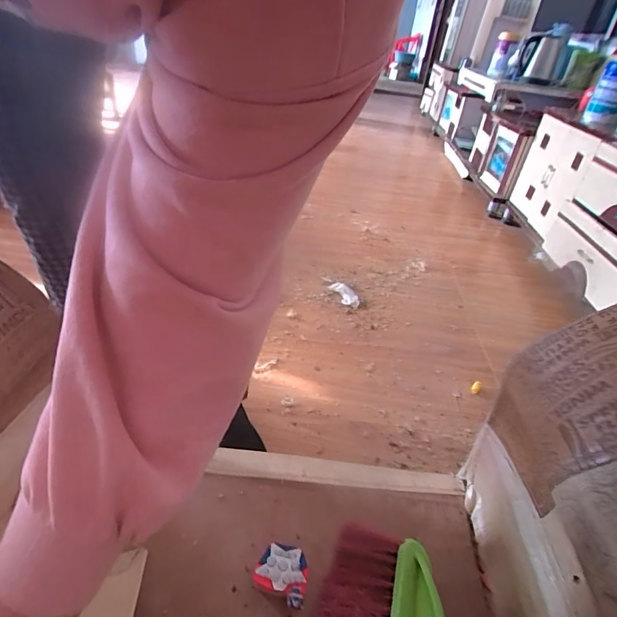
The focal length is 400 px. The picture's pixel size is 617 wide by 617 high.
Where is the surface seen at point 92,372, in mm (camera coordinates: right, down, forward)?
(-123, 36, 227)

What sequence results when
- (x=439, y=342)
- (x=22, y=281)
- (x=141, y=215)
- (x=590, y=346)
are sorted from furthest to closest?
(x=439, y=342), (x=22, y=281), (x=590, y=346), (x=141, y=215)

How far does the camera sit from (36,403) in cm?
47.5

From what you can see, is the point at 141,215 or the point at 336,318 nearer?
the point at 141,215

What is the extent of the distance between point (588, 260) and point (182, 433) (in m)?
1.417

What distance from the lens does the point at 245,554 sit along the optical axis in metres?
0.487

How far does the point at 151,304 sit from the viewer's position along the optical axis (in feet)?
0.752

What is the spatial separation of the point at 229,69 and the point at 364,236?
1.491 m

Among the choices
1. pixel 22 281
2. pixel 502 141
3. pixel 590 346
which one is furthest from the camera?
pixel 502 141

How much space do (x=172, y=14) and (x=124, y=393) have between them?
198mm

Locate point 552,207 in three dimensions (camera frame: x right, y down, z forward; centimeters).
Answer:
(95.4, -39.4, 156.3)

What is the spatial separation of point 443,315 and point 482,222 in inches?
39.95

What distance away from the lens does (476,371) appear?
103.8 cm

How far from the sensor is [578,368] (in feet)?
1.297

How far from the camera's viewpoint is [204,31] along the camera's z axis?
17.3 cm

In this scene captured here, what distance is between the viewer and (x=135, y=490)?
23.8 centimetres

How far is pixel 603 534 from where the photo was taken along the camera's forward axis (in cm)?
30.0

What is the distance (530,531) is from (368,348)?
2.130 feet

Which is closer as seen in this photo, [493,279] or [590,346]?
[590,346]

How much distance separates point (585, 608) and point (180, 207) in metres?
0.440

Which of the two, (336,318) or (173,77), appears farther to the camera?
(336,318)

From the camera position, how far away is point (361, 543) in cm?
48.2

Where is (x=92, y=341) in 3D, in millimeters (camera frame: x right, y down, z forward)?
(-124, 19, 229)
